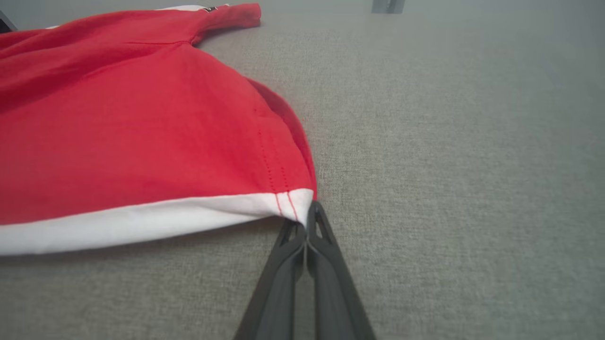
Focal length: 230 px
(1) Could you check which is nearer to the camera, the surface at (370, 113) or the surface at (255, 198)?
Solution: surface at (255, 198)
(2) What depth would a depth sensor at the camera report for the surface at (283, 79)? Measure in m. Number only.
Solution: 0.175
(3) From where this photo was taken, how far away is the surface at (189, 242)? Measure in m. Number only.
Solution: 0.112
(4) Find the depth of the surface at (370, 181). Measure in m. Number only.
Solution: 0.124
